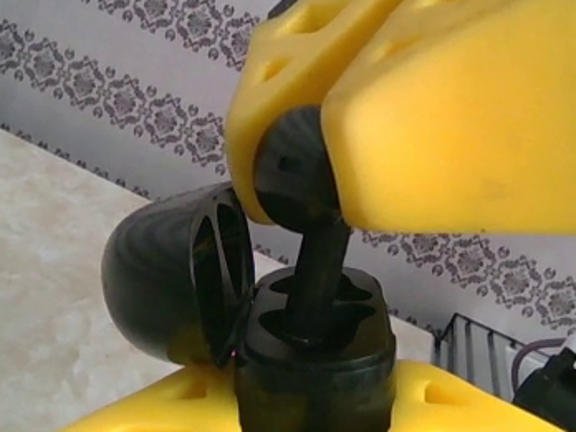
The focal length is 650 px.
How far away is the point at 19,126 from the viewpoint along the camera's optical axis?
0.883 metres

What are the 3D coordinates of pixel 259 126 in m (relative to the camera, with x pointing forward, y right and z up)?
(0.083, -0.004, 0.012)

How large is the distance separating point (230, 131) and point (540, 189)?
0.128 ft

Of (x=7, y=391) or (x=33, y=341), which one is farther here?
(x=33, y=341)

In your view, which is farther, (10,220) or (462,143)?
(10,220)

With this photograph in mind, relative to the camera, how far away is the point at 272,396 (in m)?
0.076

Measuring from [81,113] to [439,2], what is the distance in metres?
0.831

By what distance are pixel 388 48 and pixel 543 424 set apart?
0.046 meters

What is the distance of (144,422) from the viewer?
0.072 metres

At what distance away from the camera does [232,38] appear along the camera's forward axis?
30.47 inches

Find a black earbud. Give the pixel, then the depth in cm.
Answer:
[318,240], 8.1 cm

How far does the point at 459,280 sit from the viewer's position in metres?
0.800

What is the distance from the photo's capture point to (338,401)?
75 millimetres

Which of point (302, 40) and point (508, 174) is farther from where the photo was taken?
point (302, 40)

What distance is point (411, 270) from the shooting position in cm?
81.1

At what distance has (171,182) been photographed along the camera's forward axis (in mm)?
853

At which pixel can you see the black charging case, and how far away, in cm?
[313, 422], 7.6 cm

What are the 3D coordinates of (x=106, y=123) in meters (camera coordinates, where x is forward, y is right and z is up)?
(0.851, -0.236, 0.122)
